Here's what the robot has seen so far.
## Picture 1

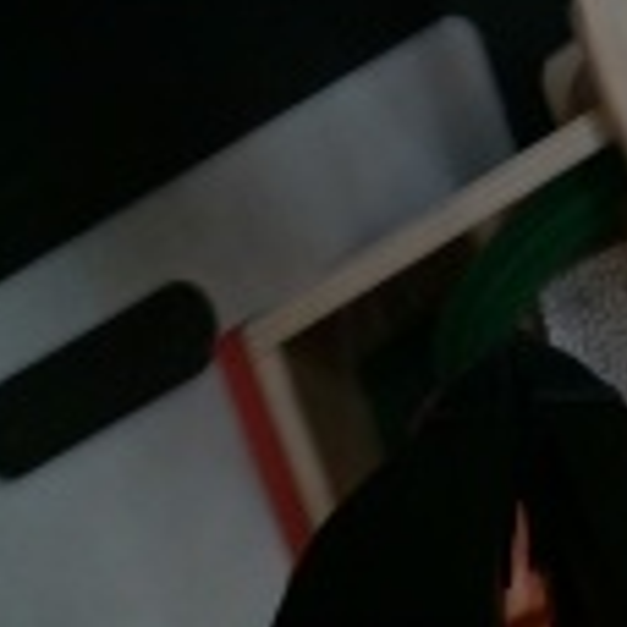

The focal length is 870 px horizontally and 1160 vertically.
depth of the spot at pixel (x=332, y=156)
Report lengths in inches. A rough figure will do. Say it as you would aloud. ten inches
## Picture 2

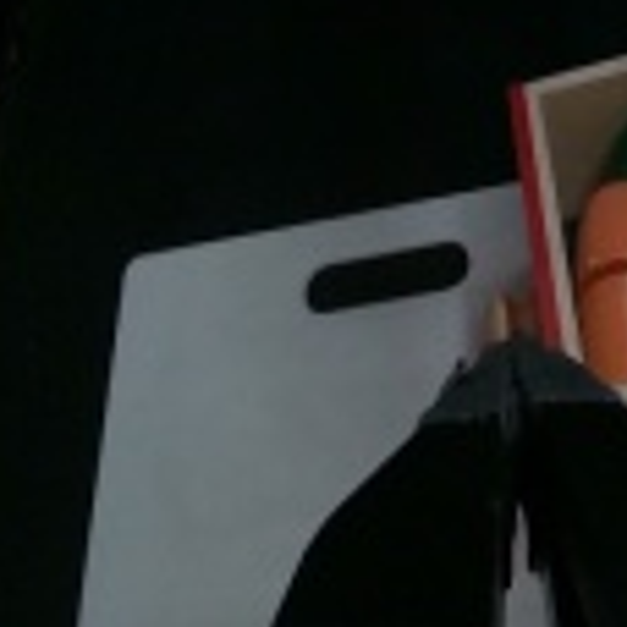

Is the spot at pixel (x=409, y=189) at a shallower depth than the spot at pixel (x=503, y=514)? no
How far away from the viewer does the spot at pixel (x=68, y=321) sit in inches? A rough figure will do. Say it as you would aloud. nineteen inches
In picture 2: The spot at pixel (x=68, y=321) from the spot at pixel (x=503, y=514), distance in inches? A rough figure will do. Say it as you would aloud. sixteen inches
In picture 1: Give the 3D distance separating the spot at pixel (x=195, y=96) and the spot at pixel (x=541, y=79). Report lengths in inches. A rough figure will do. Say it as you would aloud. four inches
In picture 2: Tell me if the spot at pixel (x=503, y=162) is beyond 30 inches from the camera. no
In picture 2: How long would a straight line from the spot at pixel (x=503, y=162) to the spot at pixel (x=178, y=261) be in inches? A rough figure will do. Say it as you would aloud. seven inches
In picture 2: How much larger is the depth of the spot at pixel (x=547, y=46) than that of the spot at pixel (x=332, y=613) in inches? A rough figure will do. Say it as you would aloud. fifteen inches
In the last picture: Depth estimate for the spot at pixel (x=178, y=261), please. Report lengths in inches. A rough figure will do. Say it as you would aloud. nineteen inches
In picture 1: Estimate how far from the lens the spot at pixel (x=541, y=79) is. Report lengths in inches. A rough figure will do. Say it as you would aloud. ten inches
